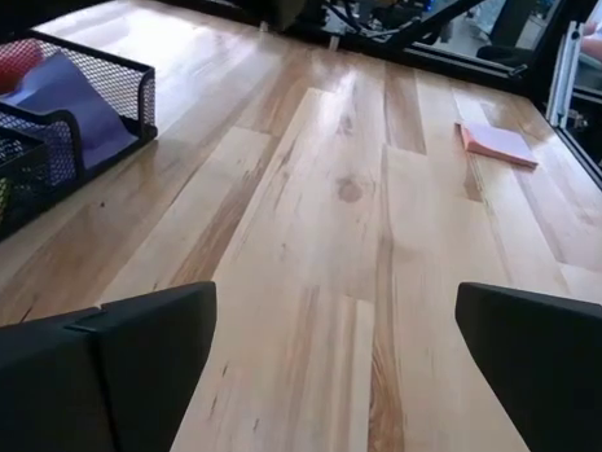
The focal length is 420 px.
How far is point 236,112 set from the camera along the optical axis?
0.404 metres

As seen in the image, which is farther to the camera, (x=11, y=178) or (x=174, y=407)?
(x=11, y=178)

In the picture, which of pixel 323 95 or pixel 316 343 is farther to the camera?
pixel 323 95

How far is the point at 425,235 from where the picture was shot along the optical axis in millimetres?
301

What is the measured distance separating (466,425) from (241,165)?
0.231 metres

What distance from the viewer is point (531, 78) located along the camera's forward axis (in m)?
0.635

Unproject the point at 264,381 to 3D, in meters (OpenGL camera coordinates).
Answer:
(-0.016, -0.069, -0.186)

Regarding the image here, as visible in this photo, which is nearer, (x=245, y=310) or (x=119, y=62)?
(x=245, y=310)

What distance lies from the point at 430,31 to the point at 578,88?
251 mm

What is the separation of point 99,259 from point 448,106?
471 mm

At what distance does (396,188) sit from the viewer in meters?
0.347

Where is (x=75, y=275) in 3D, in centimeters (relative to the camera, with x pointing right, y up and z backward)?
(-11.4, -2.5, -21.3)

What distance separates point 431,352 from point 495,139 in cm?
33.1

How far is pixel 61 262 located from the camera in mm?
218

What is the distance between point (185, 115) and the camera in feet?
1.236

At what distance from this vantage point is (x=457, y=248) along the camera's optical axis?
29.5 centimetres

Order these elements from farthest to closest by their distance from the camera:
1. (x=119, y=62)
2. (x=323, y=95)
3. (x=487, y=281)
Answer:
(x=323, y=95)
(x=119, y=62)
(x=487, y=281)

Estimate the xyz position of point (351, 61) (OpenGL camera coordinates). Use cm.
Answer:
(7.6, 24.5, -62.5)

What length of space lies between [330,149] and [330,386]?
0.238 meters

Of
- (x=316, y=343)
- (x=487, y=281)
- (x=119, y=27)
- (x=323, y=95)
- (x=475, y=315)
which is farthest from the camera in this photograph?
(x=119, y=27)

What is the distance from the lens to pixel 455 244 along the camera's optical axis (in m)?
0.299

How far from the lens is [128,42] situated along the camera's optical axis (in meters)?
0.502

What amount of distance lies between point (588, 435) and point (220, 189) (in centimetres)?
25.7
